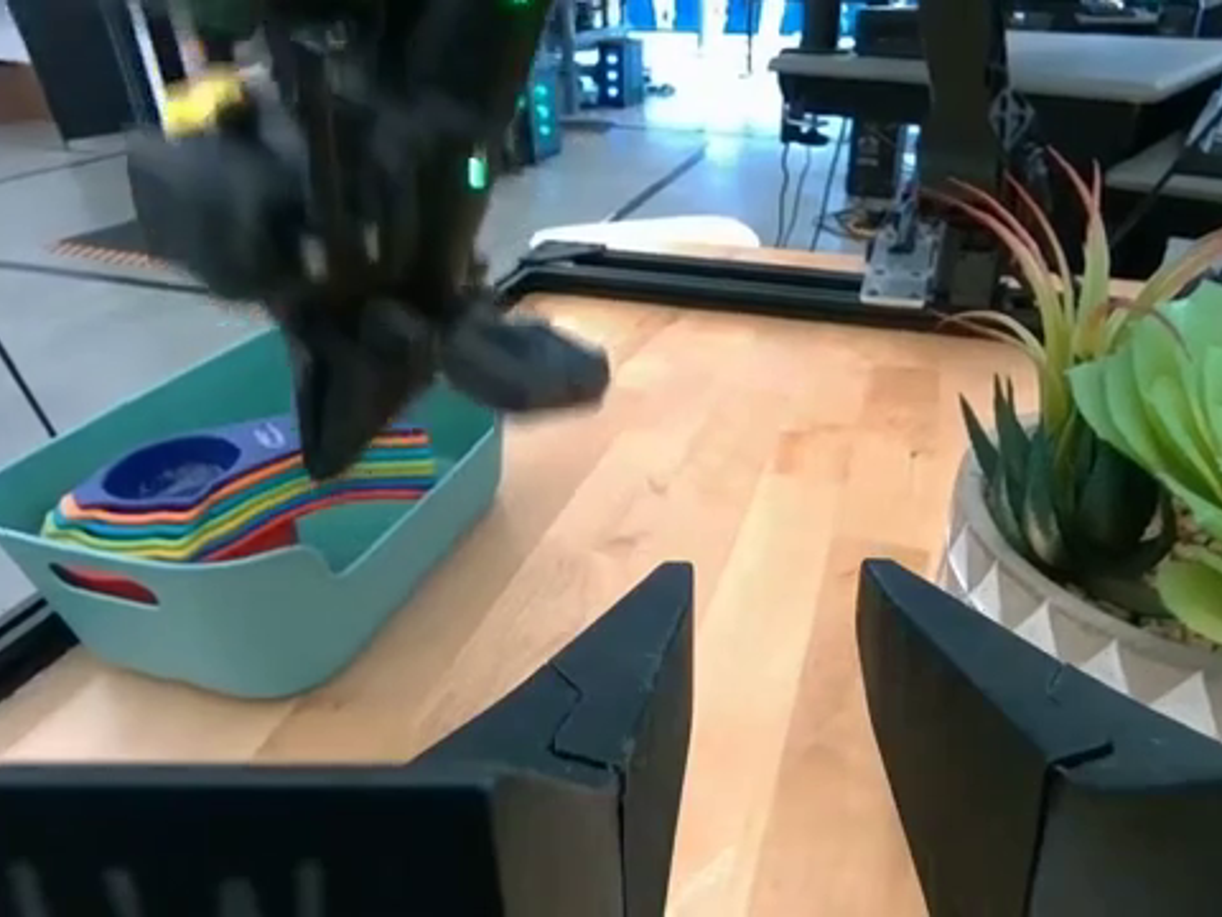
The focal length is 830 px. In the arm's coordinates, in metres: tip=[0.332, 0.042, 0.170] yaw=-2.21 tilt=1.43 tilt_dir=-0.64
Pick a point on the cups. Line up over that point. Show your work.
Cups: pixel (207, 485)
Going straight down, the gripper lands: below the image
Error right in the image ≈ -0.200 m
Error up in the image ≈ 0.187 m
Image right, in the arm's axes = (cos(yaw), sin(yaw)) = (cos(-2.21), sin(-2.21)) = (-0.597, -0.803)
Image up, in the arm's axes = (-sin(yaw), cos(yaw)) = (0.803, -0.597)
Move = error right · image right + error up · image up = -0.200 · (-0.597, -0.803) + 0.187 · (0.803, -0.597) = (0.270, 0.049) m
New position = tip + move = (0.332, 0.042) + (0.270, 0.049) = (0.602, 0.091) m
Length of the move = √(0.270² + 0.049²) = 0.274 m
Lined up before the move (within 0.02 m)? 0.274 ≥ 0.02, so no
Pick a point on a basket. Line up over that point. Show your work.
Basket: pixel (266, 612)
Going straight down, the gripper lands: below the image
Error right in the image ≈ -0.163 m
Error up in the image ≈ 0.142 m
Image right, in the arm's axes = (cos(yaw), sin(yaw)) = (cos(-2.21), sin(-2.21)) = (-0.597, -0.803)
Image up, in the arm's axes = (-sin(yaw), cos(yaw)) = (0.803, -0.597)
Move = error right · image right + error up · image up = -0.163 · (-0.597, -0.803) + 0.142 · (0.803, -0.597) = (0.211, 0.046) m
New position = tip + move = (0.332, 0.042) + (0.211, 0.046) = (0.543, 0.088) m
Length of the move = √(0.211² + 0.046²) = 0.216 m
Lined up before the move (within 0.02 m)? 0.216 ≥ 0.02, so no
